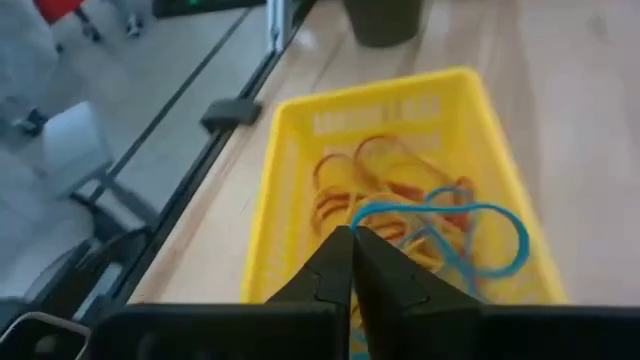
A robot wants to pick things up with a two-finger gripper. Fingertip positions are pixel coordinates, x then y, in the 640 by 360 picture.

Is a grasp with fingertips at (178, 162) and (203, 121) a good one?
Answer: No

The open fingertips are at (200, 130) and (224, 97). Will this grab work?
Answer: Yes

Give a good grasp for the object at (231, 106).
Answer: [[219, 133], [242, 96]]

